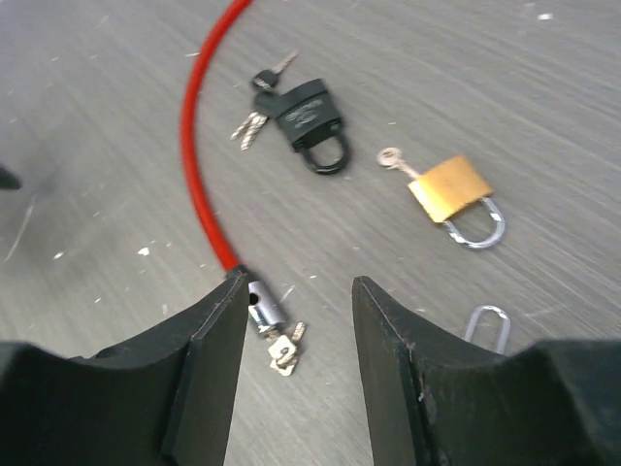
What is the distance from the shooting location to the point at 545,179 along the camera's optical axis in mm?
285

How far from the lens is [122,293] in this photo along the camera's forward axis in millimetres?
355

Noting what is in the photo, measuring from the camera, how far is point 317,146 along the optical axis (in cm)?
35.1

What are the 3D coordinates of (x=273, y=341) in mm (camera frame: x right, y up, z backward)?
(-25, -82, -301)

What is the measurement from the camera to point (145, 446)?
0.06 meters

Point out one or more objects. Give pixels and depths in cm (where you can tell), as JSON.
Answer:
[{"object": "black padlock", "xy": [312, 116], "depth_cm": 33.2}, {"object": "key", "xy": [393, 158], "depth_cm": 32.3}, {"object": "red cable lock", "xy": [187, 127]}, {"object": "brass padlock", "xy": [451, 189], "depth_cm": 28.4}, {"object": "metal barrel", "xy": [264, 311], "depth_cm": 28.7}]

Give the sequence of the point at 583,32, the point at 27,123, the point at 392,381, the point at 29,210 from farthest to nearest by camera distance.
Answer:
the point at 27,123 > the point at 29,210 > the point at 583,32 > the point at 392,381

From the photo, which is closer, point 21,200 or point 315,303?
point 315,303

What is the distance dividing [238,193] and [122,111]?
20.4cm

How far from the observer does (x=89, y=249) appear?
0.39 meters

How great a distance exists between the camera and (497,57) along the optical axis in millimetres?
331

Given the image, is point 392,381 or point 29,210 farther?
point 29,210

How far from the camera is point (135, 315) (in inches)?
13.53

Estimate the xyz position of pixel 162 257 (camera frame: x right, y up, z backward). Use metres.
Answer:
(-0.134, -0.019, -0.357)

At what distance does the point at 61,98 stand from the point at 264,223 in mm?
355

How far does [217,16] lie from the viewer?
455mm

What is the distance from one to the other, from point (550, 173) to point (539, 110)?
5.8cm

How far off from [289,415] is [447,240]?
17.6 cm
